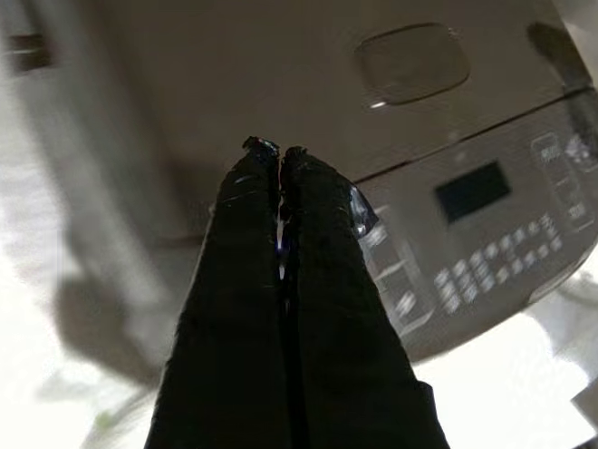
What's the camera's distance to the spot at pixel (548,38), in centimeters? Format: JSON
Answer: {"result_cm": 31.1}
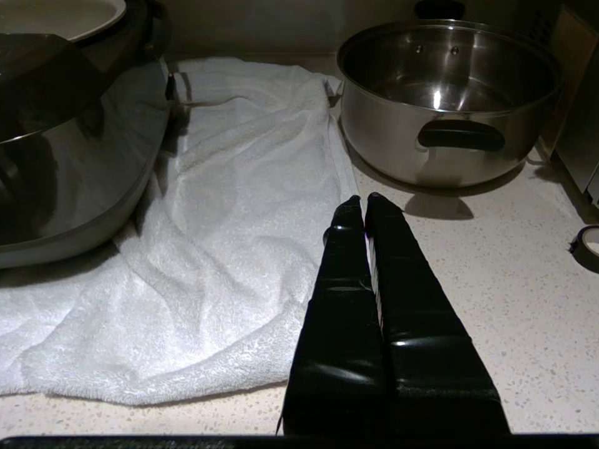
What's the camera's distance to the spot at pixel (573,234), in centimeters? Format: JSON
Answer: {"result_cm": 37.9}
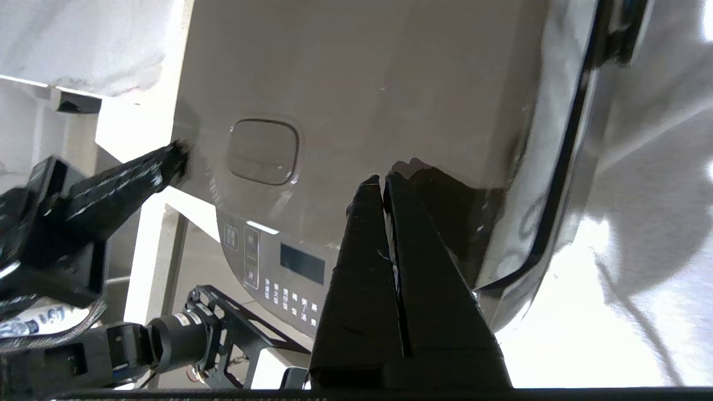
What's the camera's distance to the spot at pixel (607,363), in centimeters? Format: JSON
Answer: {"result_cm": 27.9}
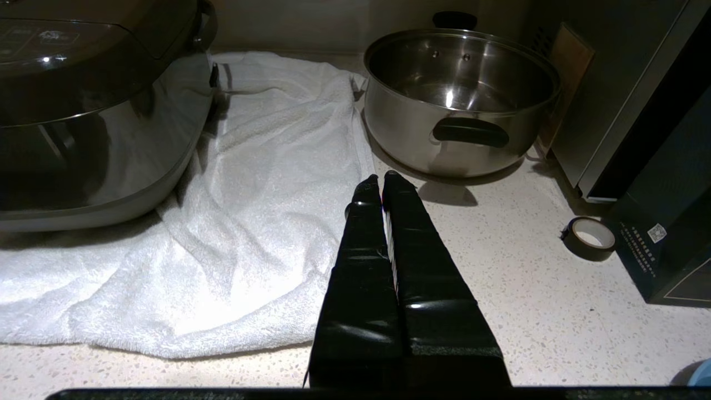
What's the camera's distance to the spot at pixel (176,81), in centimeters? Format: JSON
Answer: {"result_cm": 36.2}
